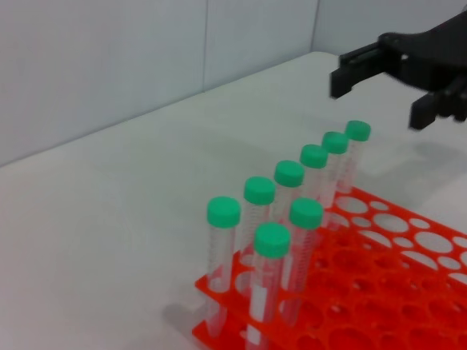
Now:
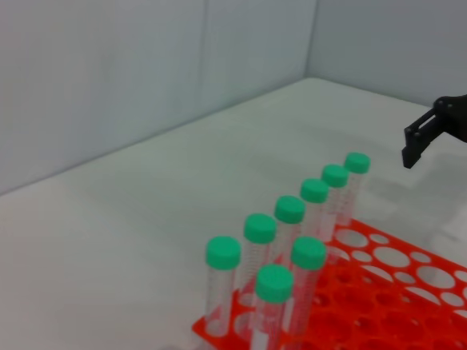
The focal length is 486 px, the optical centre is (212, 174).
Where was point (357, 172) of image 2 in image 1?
[358, 139]
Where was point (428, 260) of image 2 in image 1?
[427, 226]
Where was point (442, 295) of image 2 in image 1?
[440, 259]
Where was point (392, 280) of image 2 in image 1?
[390, 245]
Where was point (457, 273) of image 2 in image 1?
[455, 239]
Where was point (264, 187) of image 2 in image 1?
[267, 158]
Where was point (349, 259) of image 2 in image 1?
[348, 225]
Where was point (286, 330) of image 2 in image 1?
[285, 287]
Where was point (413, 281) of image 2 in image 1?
[411, 246]
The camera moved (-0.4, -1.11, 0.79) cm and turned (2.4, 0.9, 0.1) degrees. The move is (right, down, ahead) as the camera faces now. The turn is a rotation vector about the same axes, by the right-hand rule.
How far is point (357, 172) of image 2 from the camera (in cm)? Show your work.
In image 1: (358, 139)
Lens distortion: small
Without the rotation = (358, 139) rotated by (-2.4, -0.9, -0.1) degrees = (349, 159)
Disparity in y = 159 - 172 = -13 px
Pixels from centre = 159 - 174 = -15 px
Depth = (focal length * move down - pixels from centre * move ahead) / disparity = (486 * (-1.11) - (-15) * 0.79) / (-13) = (-539.46 - (-11.85)) / (-13) = -527.61 / (-13) = 40.6 cm
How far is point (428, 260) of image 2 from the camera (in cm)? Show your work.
In image 1: (427, 226)
Lens distortion: small
Without the rotation = (427, 226) rotated by (-2.4, -0.9, -0.1) degrees = (419, 246)
Disparity in y = 246 - 260 = -14 px
Pixels from centre = 246 - 174 = 72 px
Depth = (focal length * move down - pixels from centre * move ahead) / disparity = (486 * (-1.11) - 72 * 0.79) / (-14) = (-539.46 - 56.88) / (-14) = -596.34 / (-14) = 42.6 cm
